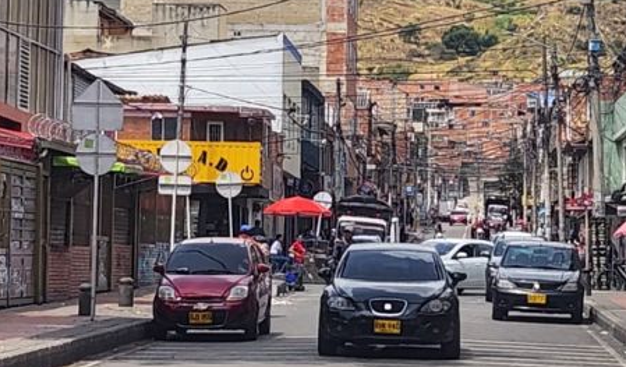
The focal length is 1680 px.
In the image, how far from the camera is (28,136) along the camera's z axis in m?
31.1

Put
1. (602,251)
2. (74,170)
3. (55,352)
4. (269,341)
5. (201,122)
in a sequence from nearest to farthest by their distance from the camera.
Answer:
(55,352)
(269,341)
(74,170)
(602,251)
(201,122)

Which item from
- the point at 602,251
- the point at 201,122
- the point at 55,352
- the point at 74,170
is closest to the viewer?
the point at 55,352

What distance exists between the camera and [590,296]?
4441cm

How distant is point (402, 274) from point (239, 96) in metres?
55.0

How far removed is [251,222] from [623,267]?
23.5 m

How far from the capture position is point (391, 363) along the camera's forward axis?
22545 millimetres

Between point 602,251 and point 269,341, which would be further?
point 602,251

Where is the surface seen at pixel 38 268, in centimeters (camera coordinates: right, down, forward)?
(-535, 165, 3291)

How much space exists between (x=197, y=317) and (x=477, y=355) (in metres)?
4.33

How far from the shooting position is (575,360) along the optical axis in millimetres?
24749

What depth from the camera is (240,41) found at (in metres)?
77.8

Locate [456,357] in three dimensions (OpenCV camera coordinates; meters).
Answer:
(2.02, 2.44, 23.70)

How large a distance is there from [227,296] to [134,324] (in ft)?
6.26

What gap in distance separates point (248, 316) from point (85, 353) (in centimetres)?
331

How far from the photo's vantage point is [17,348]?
68.8 feet

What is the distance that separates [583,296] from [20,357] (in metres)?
17.9

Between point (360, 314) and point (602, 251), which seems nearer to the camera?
point (360, 314)

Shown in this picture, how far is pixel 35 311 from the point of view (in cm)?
2993

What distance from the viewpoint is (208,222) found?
6809 cm

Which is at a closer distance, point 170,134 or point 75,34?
point 170,134

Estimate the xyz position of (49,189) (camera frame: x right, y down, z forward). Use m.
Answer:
(-5.31, 0.11, 34.02)

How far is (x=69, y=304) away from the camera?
33107mm
